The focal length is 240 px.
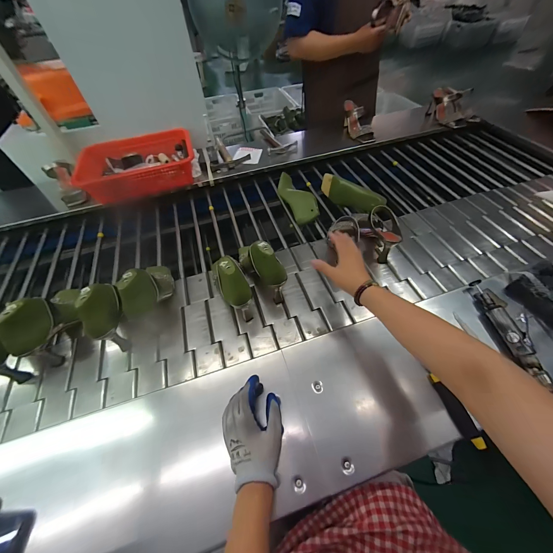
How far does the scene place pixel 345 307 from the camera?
0.613 m

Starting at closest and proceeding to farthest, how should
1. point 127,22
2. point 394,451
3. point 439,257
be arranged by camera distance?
point 394,451 < point 439,257 < point 127,22

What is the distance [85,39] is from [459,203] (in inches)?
54.02

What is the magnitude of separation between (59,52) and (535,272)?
4.856 ft

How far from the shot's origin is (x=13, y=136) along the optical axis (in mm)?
918

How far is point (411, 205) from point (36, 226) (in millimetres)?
1364

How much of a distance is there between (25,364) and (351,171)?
1.226 m

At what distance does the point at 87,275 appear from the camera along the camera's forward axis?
2.430ft

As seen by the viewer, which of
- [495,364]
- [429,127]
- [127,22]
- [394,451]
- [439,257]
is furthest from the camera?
[429,127]

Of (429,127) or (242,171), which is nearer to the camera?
(242,171)

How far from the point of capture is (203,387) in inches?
18.82

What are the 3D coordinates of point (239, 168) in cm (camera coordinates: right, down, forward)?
(-14.8, -43.8, 97.5)

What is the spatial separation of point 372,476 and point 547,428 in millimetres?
311

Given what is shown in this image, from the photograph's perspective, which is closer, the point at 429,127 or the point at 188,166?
the point at 188,166

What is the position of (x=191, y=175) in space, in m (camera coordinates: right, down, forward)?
(-0.325, -0.386, 0.919)

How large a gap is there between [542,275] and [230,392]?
2.406 feet

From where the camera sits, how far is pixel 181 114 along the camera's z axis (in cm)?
103.2

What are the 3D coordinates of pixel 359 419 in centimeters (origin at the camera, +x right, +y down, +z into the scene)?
(16.6, 28.3, 47.8)

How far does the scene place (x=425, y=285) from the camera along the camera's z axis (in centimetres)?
65.2

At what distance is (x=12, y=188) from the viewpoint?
1293mm

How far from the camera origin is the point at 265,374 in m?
0.492

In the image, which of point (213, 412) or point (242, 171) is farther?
point (242, 171)

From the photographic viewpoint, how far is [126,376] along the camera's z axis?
1.789 feet
